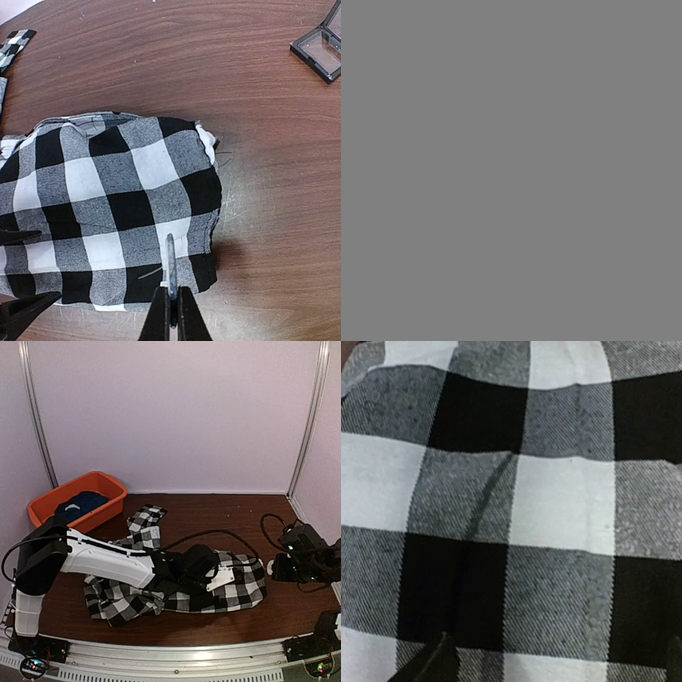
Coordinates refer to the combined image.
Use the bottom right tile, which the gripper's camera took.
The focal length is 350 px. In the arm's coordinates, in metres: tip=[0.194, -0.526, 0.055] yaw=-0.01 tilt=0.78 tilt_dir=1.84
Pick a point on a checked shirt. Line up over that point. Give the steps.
Checked shirt: pixel (549, 473)
Spot straight below the gripper: (577, 645)
Error right in the image ≈ -0.012 m
Error up in the image ≈ 0.065 m
Image right, in the arm's axes = (cos(yaw), sin(yaw)) = (cos(-0.01), sin(-0.01)) = (1.000, -0.010)
Image up, in the arm's axes = (-sin(yaw), cos(yaw)) = (0.010, 1.000)
Move = error right × image right + error up × image up = -0.012 × (1.000, -0.010) + 0.065 × (0.010, 1.000) = (-0.011, 0.065) m
Goal = tip + move = (0.194, -0.526) + (-0.011, 0.065) = (0.183, -0.461) m
Distance to move = √((-0.011)² + 0.065²) = 0.066 m
Already lined up (within 0.02 m)? 0.066 ≥ 0.02, so no
